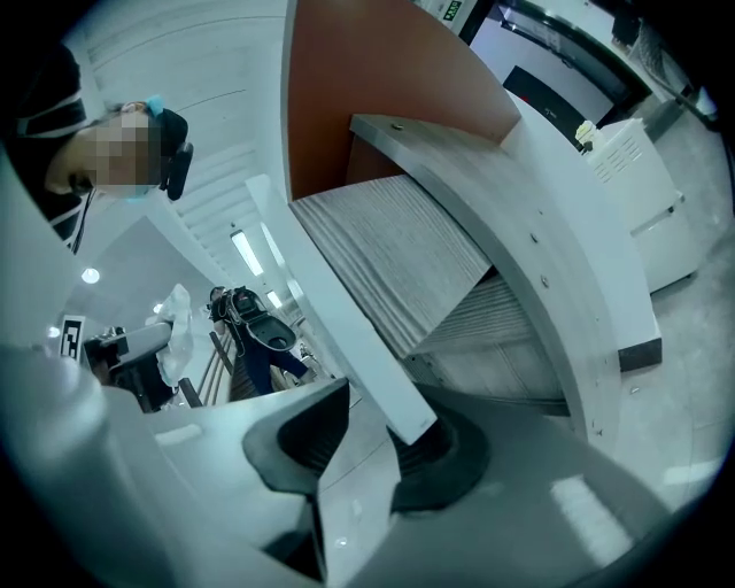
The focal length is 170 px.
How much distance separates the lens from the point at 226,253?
242.8cm

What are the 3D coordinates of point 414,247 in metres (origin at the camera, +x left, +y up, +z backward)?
(-0.021, 0.020, -0.074)

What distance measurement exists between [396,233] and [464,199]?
3.9cm

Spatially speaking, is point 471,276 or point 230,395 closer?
point 471,276

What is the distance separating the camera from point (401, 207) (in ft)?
0.259

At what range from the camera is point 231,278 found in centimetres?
288.7

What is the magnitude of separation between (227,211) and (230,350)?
406.4 centimetres

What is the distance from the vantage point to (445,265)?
0.073 metres

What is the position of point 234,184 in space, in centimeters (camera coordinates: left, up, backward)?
(168.8, 139.3, -168.1)

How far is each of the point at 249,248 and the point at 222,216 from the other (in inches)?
24.58

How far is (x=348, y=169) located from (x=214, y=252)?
3.268m

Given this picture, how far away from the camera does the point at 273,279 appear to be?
402.6cm

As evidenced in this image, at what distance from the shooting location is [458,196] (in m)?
0.072

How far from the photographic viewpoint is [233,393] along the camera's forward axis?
281.1cm

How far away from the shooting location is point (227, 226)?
2.089 metres

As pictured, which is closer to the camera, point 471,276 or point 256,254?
point 471,276
